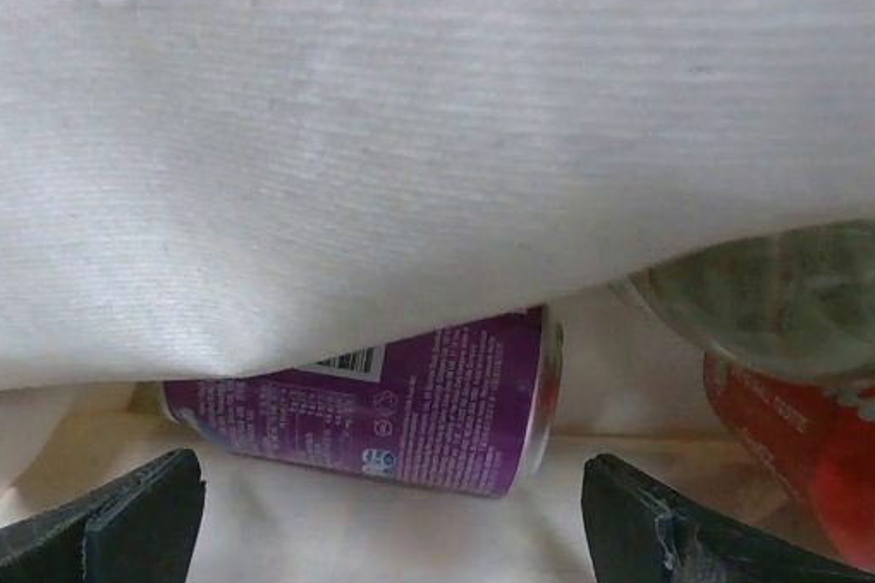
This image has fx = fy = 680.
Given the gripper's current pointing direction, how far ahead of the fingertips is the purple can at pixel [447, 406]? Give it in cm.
3.0 cm
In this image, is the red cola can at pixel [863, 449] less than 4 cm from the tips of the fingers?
no
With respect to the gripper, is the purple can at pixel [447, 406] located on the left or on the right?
right
